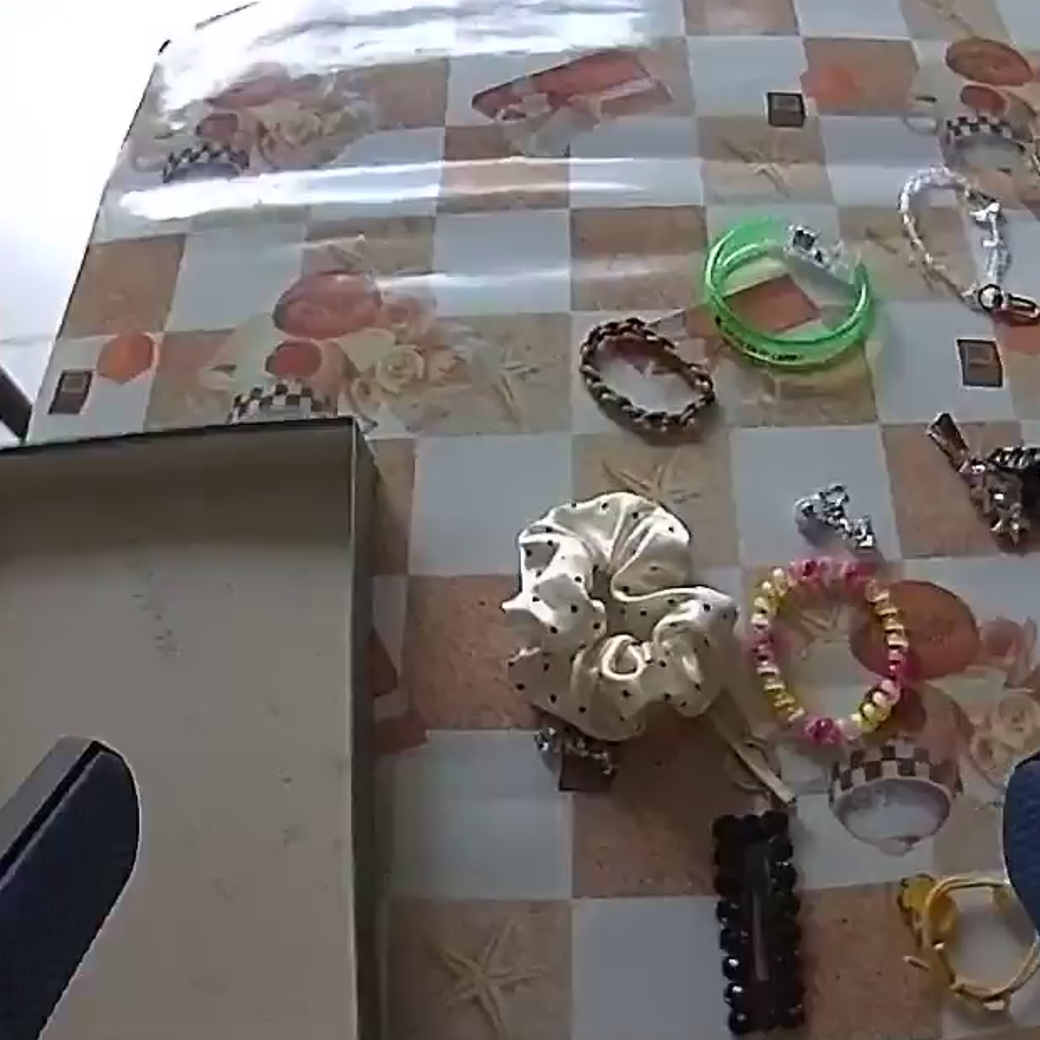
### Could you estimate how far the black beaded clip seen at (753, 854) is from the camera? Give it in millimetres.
346 mm

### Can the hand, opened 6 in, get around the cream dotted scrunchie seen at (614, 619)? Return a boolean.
true

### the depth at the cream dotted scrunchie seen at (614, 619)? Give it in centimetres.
38.5 cm

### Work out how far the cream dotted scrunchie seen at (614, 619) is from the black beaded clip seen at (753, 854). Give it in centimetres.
10.2 cm

